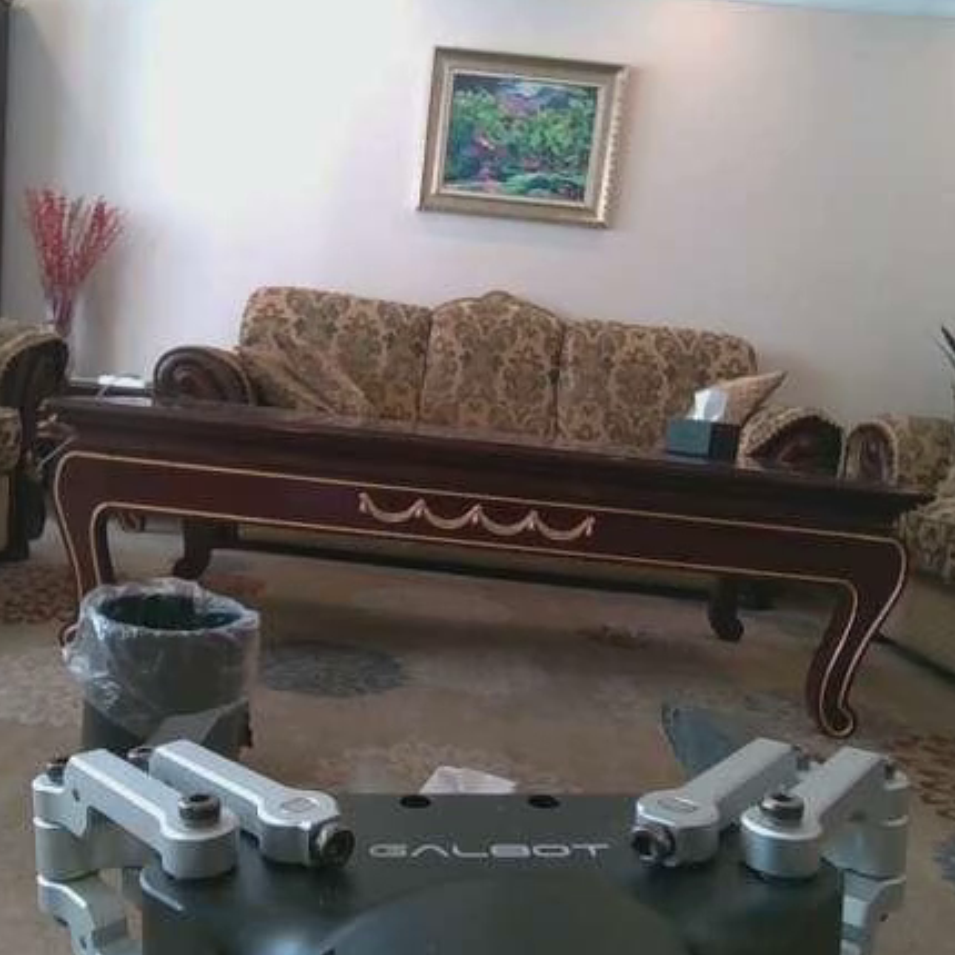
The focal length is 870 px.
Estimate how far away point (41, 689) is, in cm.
152.2
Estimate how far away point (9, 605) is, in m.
2.009
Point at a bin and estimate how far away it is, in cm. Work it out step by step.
Location: (165, 665)
Edge pixels: (64, 663), (255, 667)
Size in pixels = √((255 - 64)² + (667 - 663)²) = 191 px
Real size ≈ 24.6 cm
Distance = focal length × real size / size in pixels = 870 × 24.6 / 191 = 112.1 cm
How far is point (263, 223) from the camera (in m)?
3.640
